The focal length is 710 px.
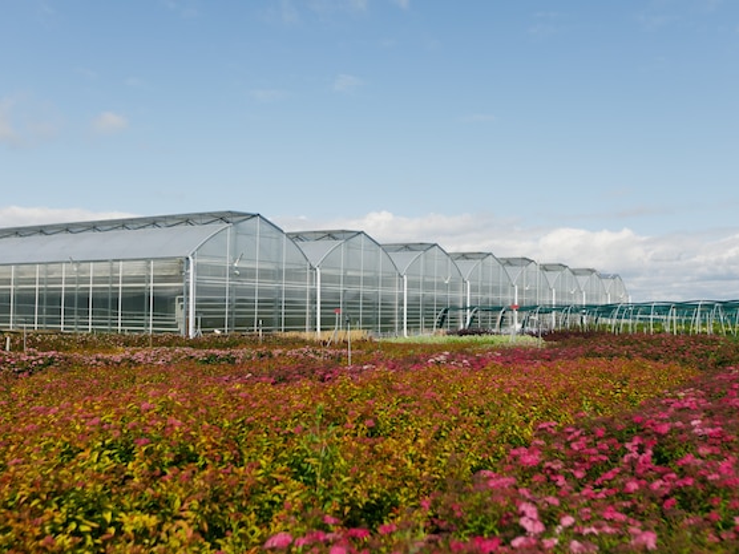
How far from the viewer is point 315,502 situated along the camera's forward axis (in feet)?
19.3

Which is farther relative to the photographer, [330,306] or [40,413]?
[330,306]

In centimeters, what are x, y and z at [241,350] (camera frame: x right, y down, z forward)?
(-354, 202, 1956)

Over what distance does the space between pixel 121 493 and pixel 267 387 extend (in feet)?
13.1

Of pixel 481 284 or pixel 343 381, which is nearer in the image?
pixel 343 381

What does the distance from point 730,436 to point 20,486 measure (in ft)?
21.1

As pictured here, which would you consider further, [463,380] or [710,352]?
[710,352]

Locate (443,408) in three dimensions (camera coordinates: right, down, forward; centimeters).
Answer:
(93, 166, 893)

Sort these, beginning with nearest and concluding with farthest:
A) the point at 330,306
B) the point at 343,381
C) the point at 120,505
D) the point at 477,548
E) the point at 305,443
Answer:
the point at 477,548
the point at 120,505
the point at 305,443
the point at 343,381
the point at 330,306

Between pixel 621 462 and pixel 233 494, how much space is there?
3.85 m

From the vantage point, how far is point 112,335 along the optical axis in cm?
2650

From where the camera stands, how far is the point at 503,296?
55085mm

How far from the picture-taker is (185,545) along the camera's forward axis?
16.8ft

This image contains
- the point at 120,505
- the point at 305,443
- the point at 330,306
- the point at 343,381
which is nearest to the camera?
the point at 120,505

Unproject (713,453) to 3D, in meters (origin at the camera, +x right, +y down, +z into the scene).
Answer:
(3.26, 1.68, 6.68)

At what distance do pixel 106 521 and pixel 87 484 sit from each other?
35cm

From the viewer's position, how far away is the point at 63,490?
559 cm

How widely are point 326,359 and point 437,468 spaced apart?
11.7m

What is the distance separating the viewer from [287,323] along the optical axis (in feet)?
109

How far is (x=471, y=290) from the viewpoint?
166 feet

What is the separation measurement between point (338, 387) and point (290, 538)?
15.2 feet

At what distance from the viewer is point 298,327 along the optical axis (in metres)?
34.0

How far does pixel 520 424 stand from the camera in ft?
28.0
